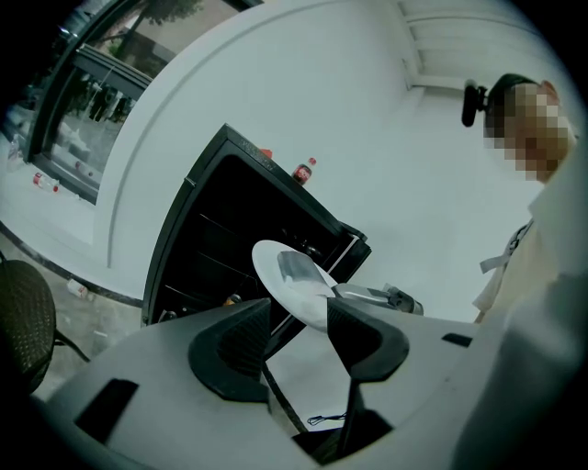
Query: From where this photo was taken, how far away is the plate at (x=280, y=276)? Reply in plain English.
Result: It's 0.14 m away.
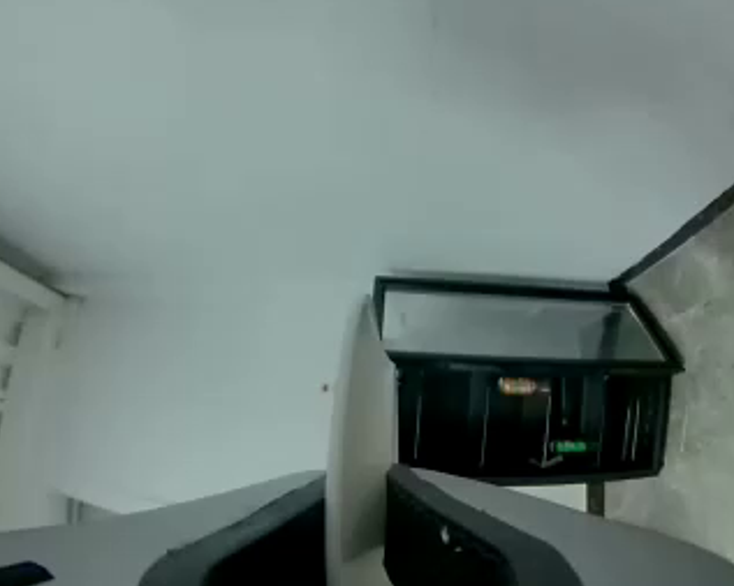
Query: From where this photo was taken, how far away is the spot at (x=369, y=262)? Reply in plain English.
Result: It's 1.16 m away.
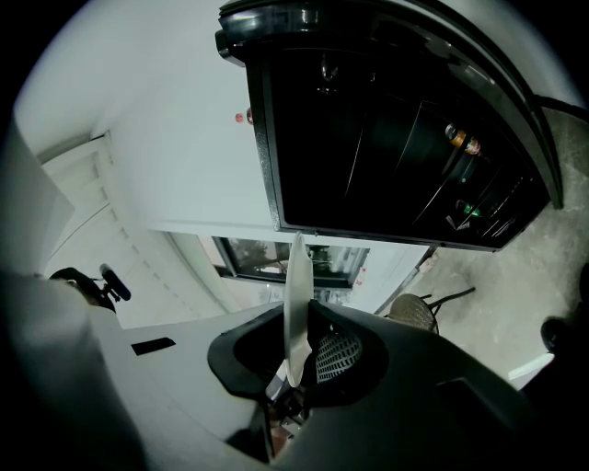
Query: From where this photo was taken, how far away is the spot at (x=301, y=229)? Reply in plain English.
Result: It's 0.33 m away.
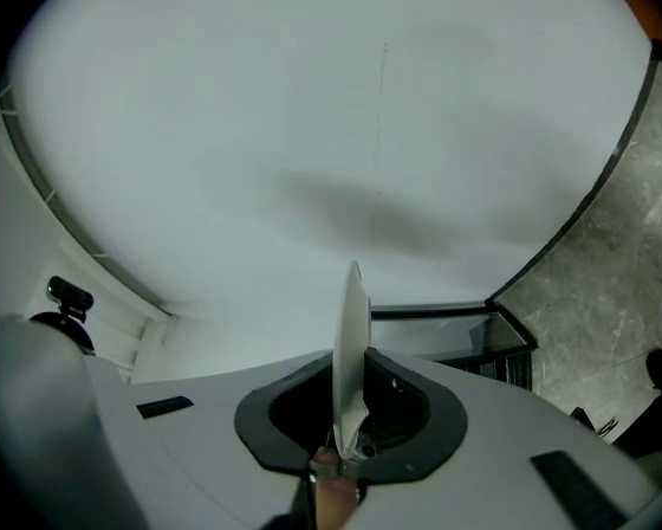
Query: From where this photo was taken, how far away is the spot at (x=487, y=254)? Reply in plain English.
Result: It's 0.55 m away.
